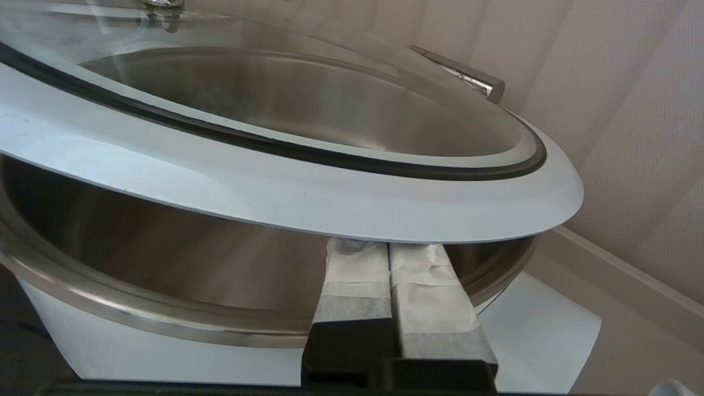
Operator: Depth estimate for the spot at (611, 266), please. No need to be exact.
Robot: 33 cm.
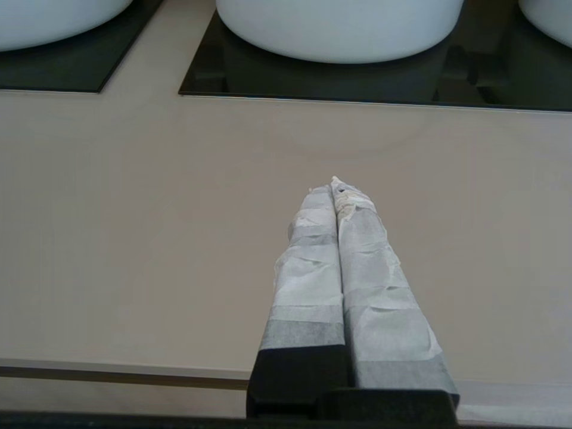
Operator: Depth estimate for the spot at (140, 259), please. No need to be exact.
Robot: 27 cm.
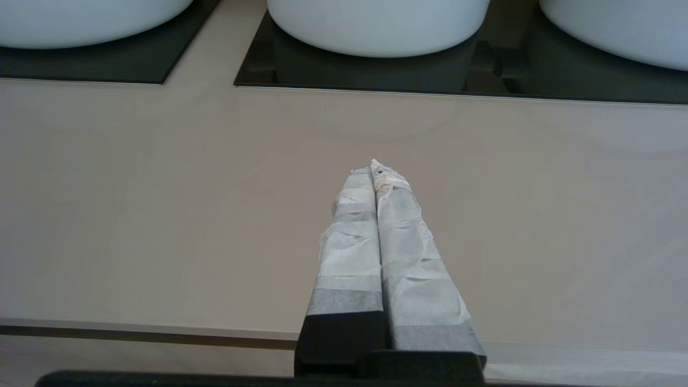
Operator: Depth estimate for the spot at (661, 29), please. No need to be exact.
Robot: 37 cm.
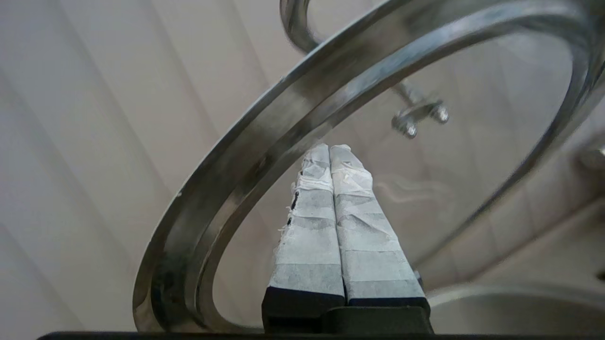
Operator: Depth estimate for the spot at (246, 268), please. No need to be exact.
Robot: 35 cm.
